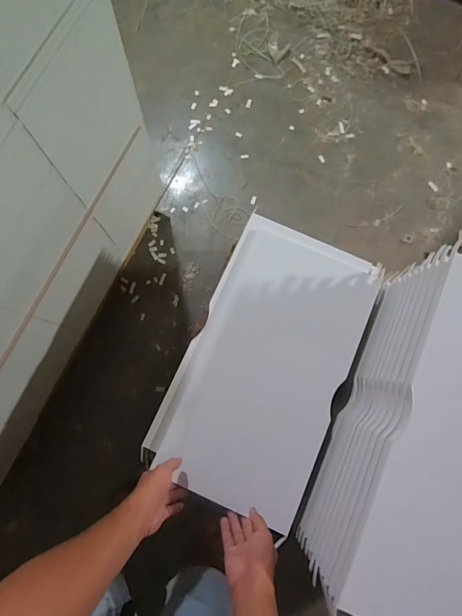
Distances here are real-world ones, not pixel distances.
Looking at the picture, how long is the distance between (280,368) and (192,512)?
80.8 centimetres

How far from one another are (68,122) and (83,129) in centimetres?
5.0

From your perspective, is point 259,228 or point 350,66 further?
point 350,66

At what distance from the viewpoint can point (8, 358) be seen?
0.833m

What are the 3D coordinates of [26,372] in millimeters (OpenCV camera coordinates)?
(-539, 169, 939)

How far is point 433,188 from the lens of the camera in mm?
1451

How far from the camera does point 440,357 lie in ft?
2.398

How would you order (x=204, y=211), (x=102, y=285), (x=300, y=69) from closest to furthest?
1. (x=102, y=285)
2. (x=204, y=211)
3. (x=300, y=69)

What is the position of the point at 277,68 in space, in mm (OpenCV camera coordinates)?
(200, -1034, 1539)

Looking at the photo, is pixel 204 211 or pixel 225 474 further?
pixel 204 211

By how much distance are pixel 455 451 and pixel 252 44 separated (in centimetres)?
170.8

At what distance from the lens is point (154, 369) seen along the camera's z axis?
4.342 feet

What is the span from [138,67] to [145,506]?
1.618m

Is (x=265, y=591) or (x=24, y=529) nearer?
(x=265, y=591)

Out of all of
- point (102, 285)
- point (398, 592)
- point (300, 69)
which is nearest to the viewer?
point (398, 592)

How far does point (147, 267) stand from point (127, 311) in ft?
0.584

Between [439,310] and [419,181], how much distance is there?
949 millimetres

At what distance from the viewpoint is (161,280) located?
134.8cm

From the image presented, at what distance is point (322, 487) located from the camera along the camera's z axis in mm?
708

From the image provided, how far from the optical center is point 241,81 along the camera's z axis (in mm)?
1519

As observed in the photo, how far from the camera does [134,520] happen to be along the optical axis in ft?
1.695

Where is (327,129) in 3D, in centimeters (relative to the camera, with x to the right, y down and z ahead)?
(40.0, -74.4, 148.4)

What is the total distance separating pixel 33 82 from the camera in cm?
58.7
